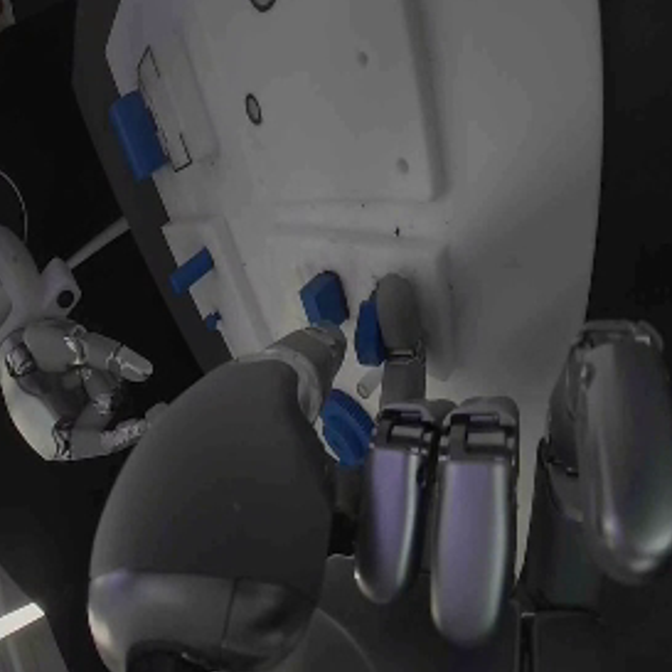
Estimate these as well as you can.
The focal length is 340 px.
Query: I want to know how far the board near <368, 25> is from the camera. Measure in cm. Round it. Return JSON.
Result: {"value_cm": 9}
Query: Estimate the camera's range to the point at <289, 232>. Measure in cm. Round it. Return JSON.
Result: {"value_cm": 18}
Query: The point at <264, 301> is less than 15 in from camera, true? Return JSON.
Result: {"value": true}
